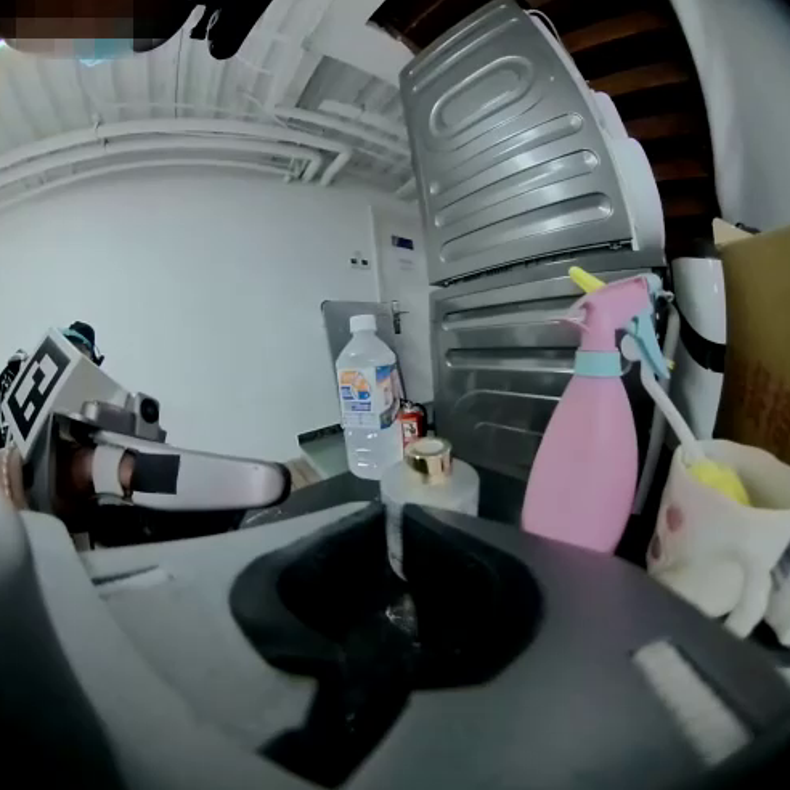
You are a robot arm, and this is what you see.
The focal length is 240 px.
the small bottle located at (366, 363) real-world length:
20.0 centimeters.
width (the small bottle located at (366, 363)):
6.8 centimeters.
